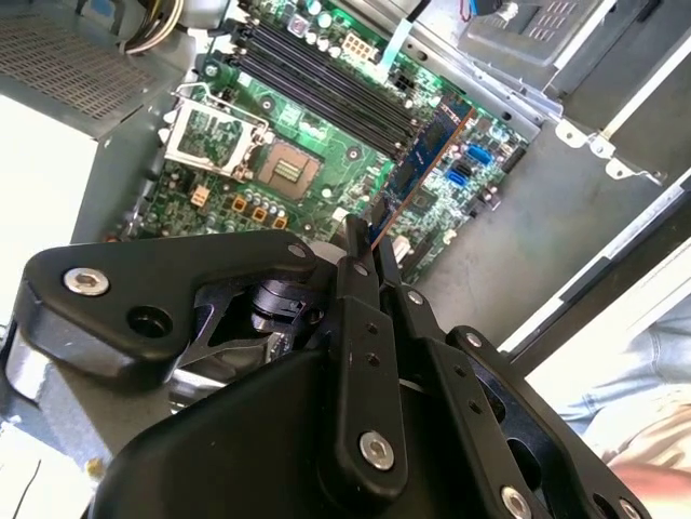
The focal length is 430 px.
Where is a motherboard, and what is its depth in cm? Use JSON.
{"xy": [296, 127], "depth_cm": 32.3}
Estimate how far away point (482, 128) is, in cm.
32.9
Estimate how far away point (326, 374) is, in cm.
8.2
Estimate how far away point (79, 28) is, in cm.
26.6
